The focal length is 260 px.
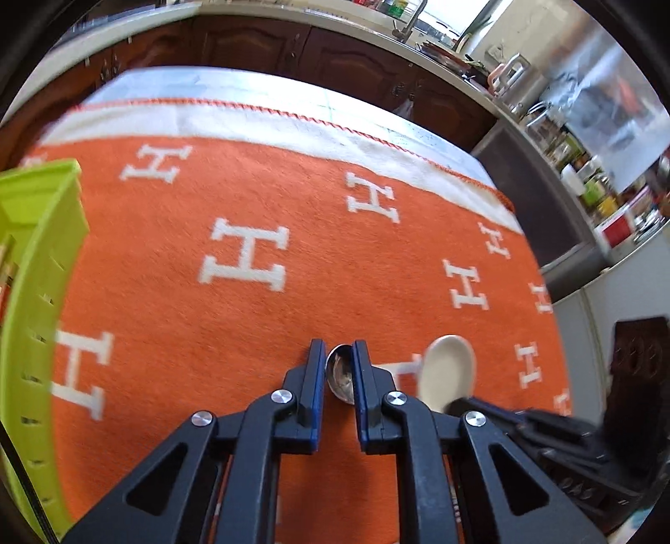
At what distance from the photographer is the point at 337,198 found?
0.612 ft

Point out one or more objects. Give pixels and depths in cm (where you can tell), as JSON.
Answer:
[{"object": "small metal spoon", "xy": [340, 373], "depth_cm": 12.2}, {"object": "lime green slotted basket", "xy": [37, 301]}]

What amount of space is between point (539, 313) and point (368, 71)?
0.808 m

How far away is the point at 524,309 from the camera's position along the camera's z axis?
230 mm

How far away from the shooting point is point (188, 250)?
126 millimetres

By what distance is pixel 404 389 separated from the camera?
0.136 meters

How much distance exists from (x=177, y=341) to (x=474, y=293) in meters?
0.220

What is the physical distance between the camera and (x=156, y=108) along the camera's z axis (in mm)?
168

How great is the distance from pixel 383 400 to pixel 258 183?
0.157 m

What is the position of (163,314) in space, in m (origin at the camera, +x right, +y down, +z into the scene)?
(-0.084, 0.015, 0.107)

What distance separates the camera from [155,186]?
0.440ft

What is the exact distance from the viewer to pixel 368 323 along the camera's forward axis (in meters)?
0.148

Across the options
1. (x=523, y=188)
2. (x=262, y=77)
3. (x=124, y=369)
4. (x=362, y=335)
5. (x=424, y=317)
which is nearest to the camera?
(x=124, y=369)

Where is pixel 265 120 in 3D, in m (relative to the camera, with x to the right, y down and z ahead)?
(-0.066, -0.159, 0.207)

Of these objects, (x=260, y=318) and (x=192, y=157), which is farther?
(x=192, y=157)

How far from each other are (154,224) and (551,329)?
0.424 m

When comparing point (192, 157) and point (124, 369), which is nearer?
point (124, 369)

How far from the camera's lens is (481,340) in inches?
7.06
